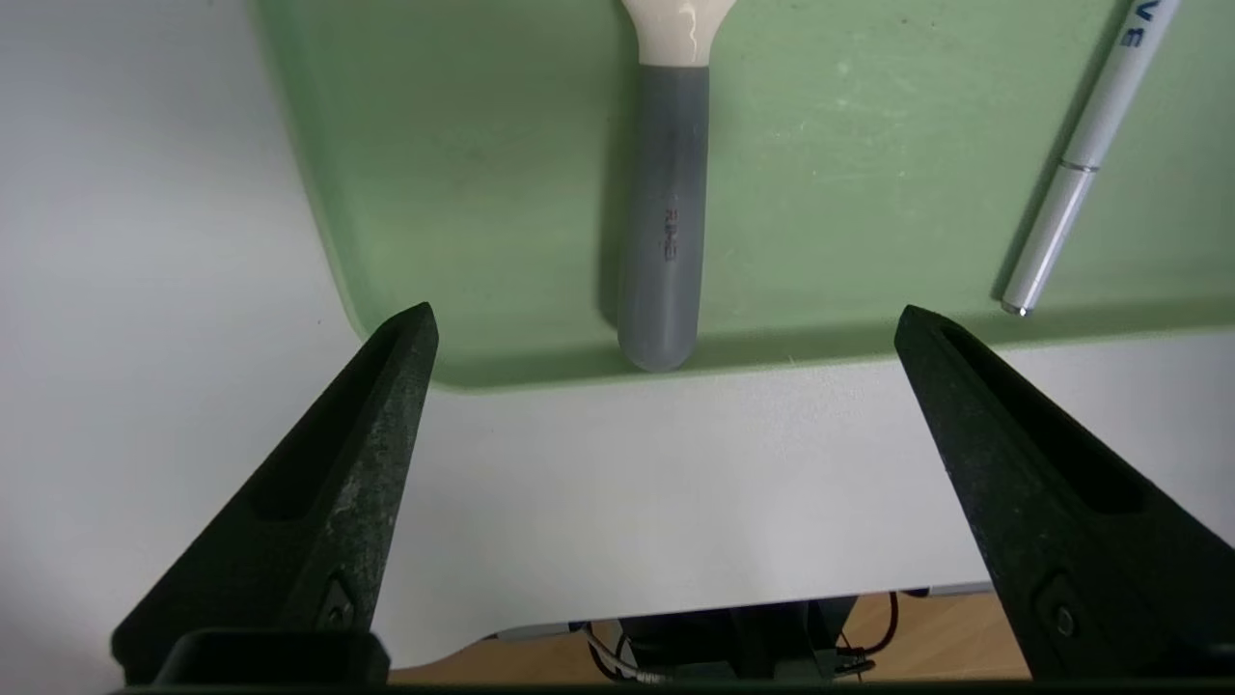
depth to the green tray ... 6.6 inches
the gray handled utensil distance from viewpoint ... 6.5 inches
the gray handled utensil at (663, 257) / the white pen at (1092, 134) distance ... 4.9 inches
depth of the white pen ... 6.7 inches
